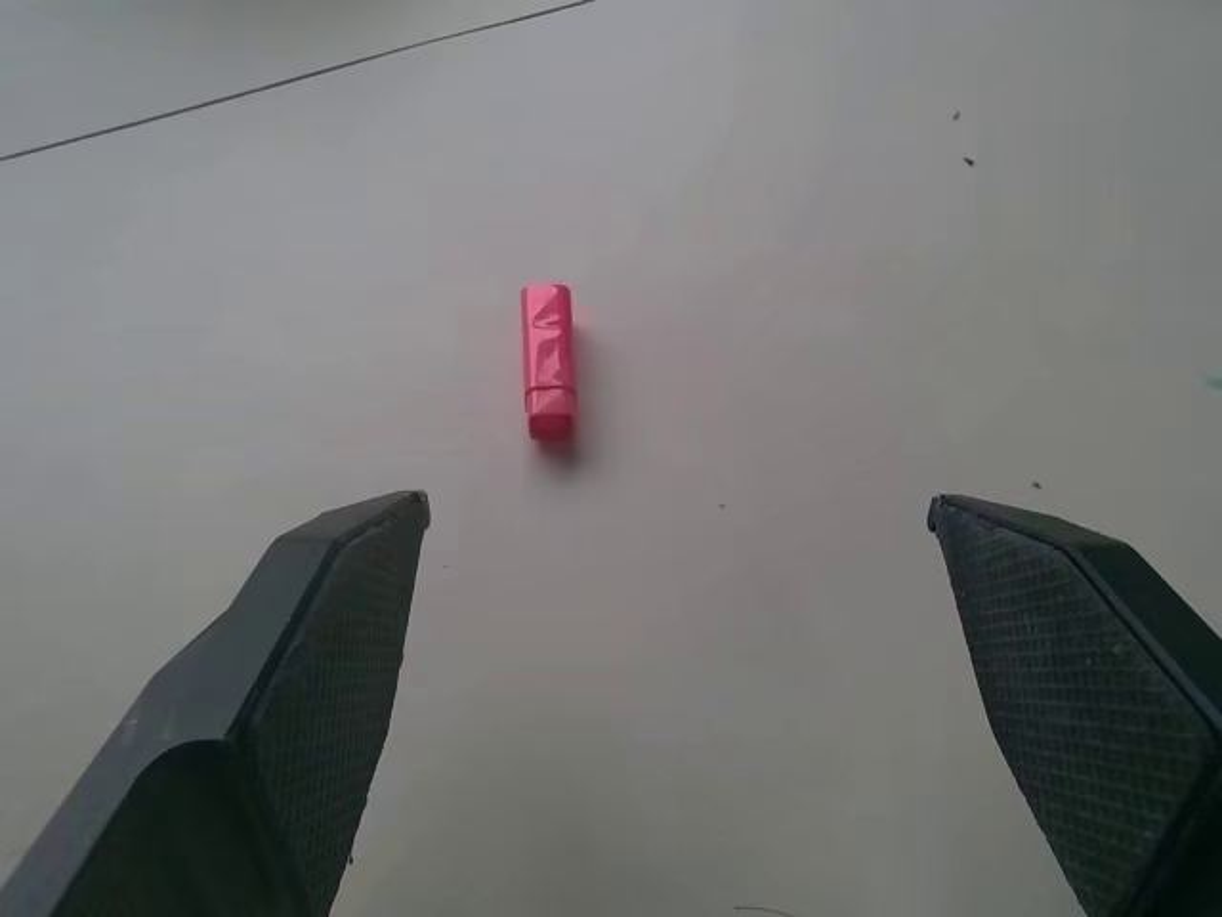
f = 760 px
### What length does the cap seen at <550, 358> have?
About 1.3 inches

